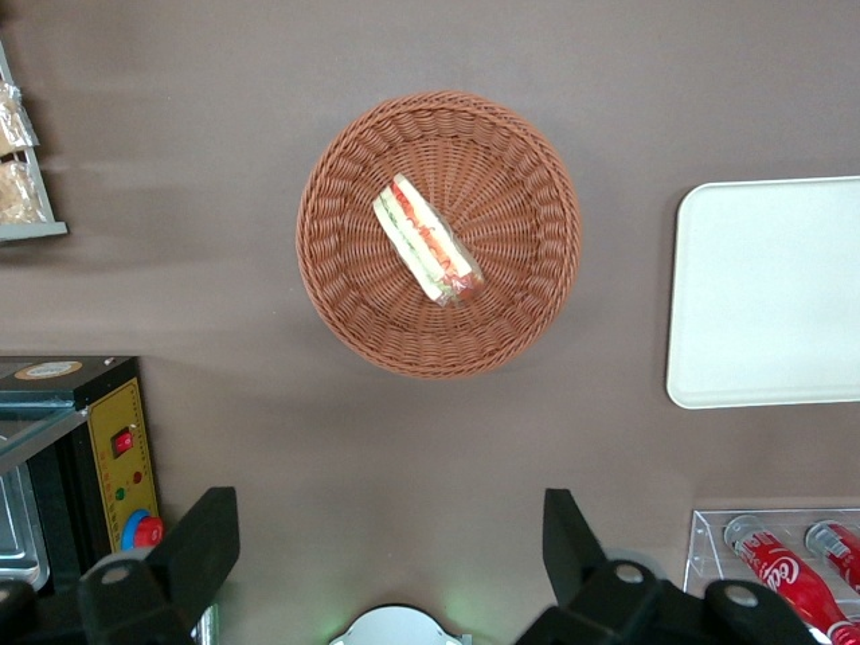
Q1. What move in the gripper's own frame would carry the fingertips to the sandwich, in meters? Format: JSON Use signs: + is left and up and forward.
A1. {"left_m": -0.007, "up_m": 0.082, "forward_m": 0.347}

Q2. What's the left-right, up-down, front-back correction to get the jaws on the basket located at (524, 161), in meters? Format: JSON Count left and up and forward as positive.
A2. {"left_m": -0.108, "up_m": 0.160, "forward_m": 0.402}

